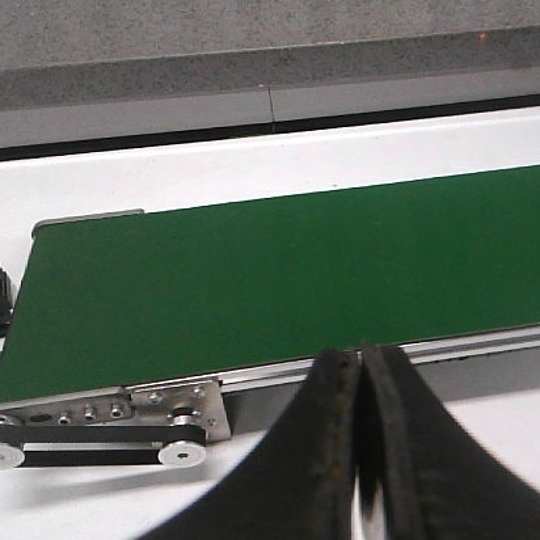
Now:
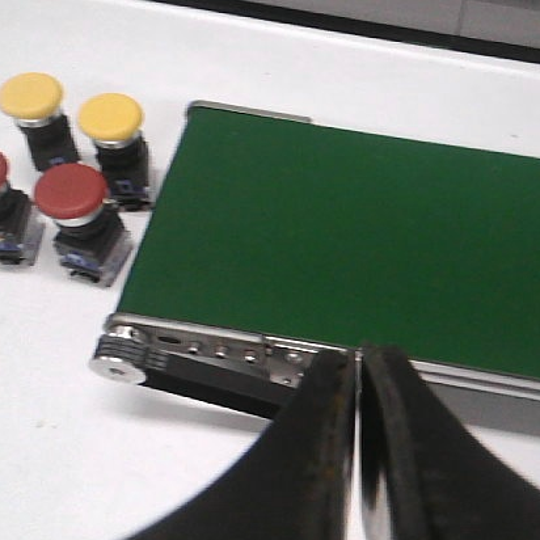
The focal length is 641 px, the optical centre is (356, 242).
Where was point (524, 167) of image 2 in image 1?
[330, 199]
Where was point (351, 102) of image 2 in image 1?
[192, 196]
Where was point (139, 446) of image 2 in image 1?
[42, 531]
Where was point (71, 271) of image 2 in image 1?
out of view
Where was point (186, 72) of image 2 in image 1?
[38, 209]
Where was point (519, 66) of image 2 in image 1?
[331, 132]
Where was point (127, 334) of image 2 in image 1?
[0, 421]
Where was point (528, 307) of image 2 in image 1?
[350, 302]
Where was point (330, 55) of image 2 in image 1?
[167, 164]
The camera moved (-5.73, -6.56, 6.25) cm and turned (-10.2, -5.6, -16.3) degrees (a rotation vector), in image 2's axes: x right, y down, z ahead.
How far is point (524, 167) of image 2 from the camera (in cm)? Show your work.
Same point in image 1: (330, 199)
Lens distortion: small
Corrected for the turn = (330, 199) rotated by (10.2, 5.6, 16.3) degrees = (422, 86)
Shift in x = 422 - 524 = -102 px
Pixels from centre = 422 - 356 = 66 px
Depth = (focal length × move right - pixels from centre × move ahead) / shift = (641 × (-5.73) - 66 × 6.25) / (-102) = (-3672.93 - 412.5) / (-102) = -4085.43 / (-102) = 40.1 cm
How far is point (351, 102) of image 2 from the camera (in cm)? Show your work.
Same point in image 1: (192, 196)
Lens distortion: small
Corrected for the turn = (192, 196) rotated by (10.2, 5.6, 16.3) degrees = (288, 45)
Shift in x = 288 - 351 = -63 px
Pixels from centre = 288 - 356 = -68 px
Depth = (focal length × move right - pixels from centre × move ahead) / shift = (641 × (-5.73) - (-68) × 6.25) / (-63) = (-3672.93 - (-425)) / (-63) = -3247.93 / (-63) = 51.6 cm
